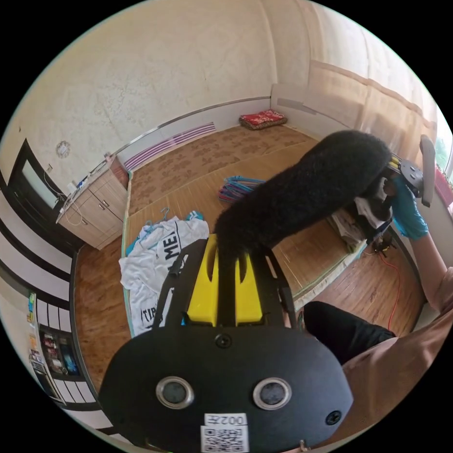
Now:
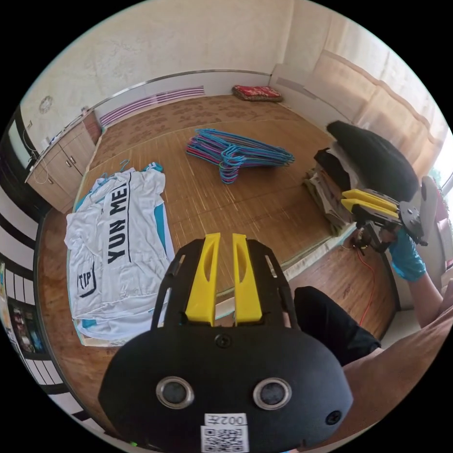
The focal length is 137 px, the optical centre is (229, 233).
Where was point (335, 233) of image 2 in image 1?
[351, 251]
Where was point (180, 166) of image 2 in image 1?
[217, 213]
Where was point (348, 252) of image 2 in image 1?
[371, 257]
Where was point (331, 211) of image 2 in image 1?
[346, 233]
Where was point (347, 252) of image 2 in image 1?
[371, 257]
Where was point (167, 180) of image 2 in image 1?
[209, 226]
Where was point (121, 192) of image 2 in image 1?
[171, 240]
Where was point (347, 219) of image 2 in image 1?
[358, 238]
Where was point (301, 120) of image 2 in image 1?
[308, 139]
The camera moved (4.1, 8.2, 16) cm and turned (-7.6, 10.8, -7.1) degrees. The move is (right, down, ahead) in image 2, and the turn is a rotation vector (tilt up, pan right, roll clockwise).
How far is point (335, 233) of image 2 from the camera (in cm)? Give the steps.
Match in image 1: (351, 251)
Lens distortion: too large to triangulate
Estimated depth ≈ 48.7 cm
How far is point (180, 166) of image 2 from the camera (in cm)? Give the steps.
Match in image 1: (217, 213)
Lens distortion: too large to triangulate
Estimated depth ≈ 58.5 cm
